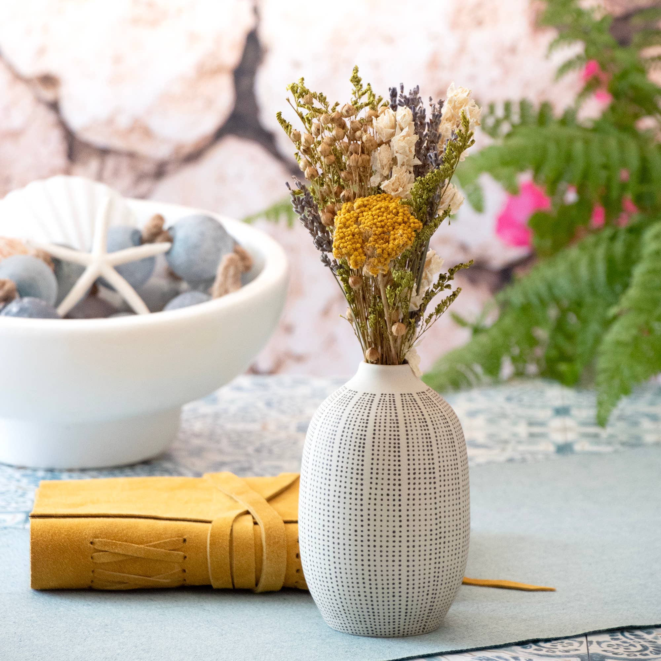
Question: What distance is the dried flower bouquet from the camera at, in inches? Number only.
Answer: 22.1

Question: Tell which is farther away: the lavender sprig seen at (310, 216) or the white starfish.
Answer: white starfish

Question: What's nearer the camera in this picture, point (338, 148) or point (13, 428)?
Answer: point (338, 148)

